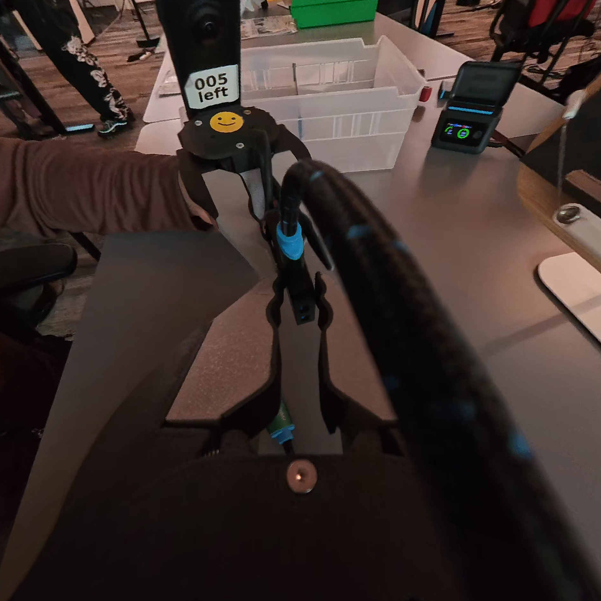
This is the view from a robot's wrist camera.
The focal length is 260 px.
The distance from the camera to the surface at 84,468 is 56 millimetres.
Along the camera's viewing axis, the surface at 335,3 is 825 millimetres out.
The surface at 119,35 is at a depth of 4337 millimetres.
